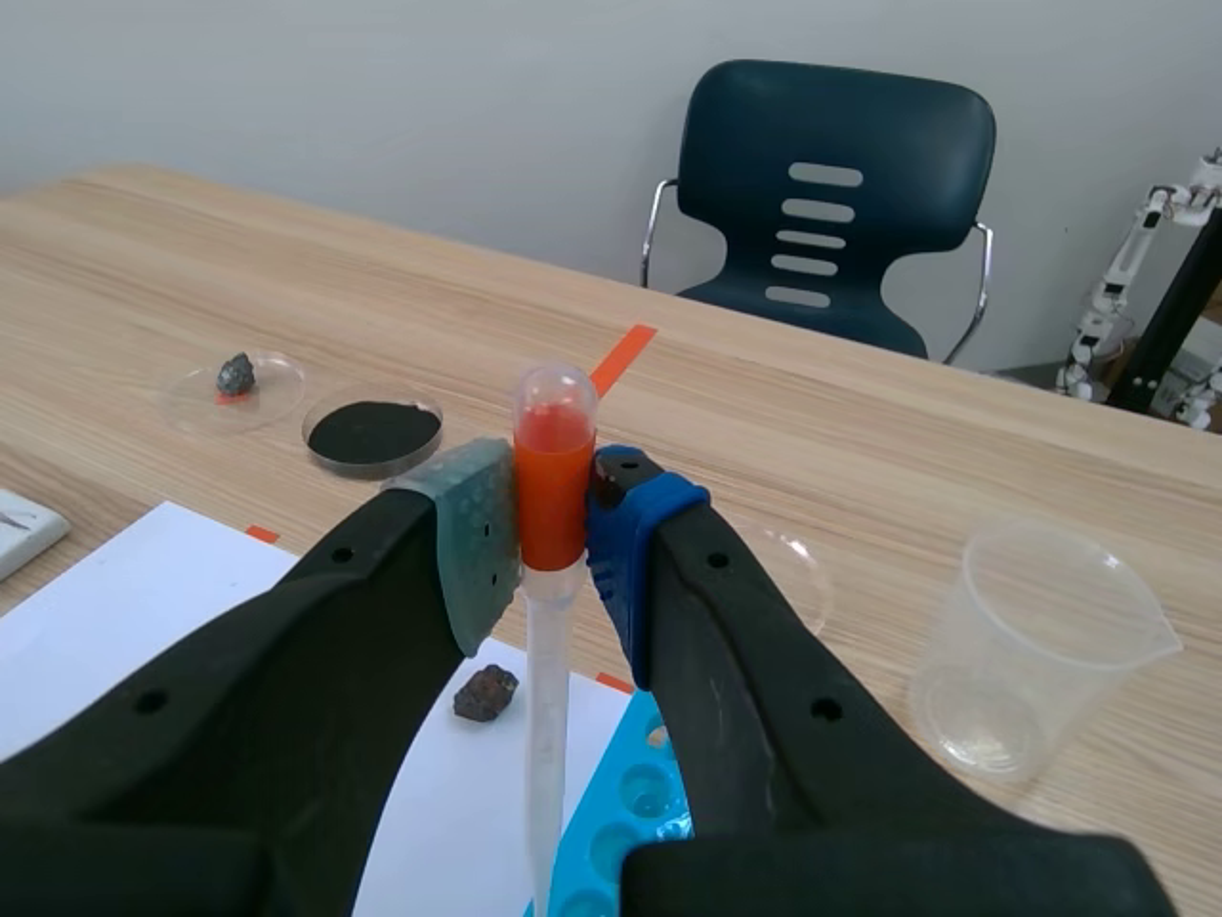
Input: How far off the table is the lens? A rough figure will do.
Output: ~0.31 m.
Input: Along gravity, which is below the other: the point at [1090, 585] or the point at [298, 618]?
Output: The point at [1090, 585].
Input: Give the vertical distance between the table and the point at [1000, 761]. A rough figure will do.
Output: ~0.02 m.
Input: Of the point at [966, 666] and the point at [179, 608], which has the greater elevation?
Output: The point at [966, 666].
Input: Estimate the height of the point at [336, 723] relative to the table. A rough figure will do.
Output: ~0.24 m.
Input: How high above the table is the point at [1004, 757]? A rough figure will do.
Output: ~0.02 m.
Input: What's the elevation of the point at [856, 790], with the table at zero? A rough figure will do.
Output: ~0.26 m.
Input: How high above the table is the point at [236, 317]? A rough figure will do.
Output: ~0.00 m.
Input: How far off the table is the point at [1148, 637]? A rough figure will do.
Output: ~0.09 m.
